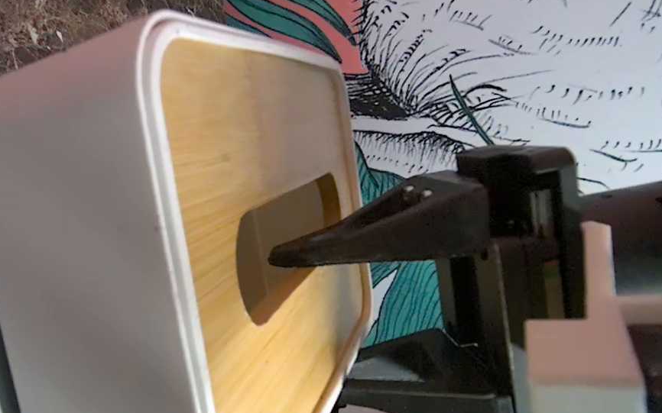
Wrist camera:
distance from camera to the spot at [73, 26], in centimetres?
42.0 cm
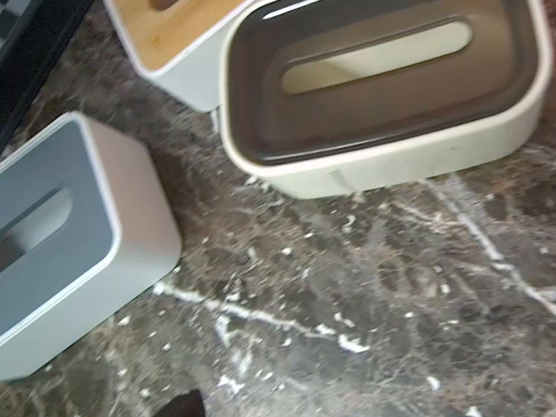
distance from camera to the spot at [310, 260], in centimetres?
29.8 cm
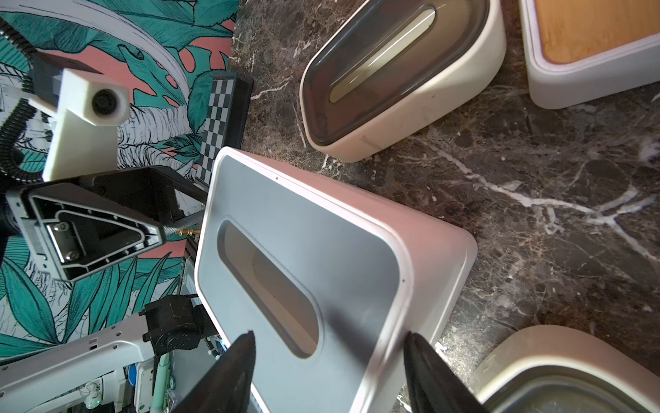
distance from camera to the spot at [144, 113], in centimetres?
54.7 cm
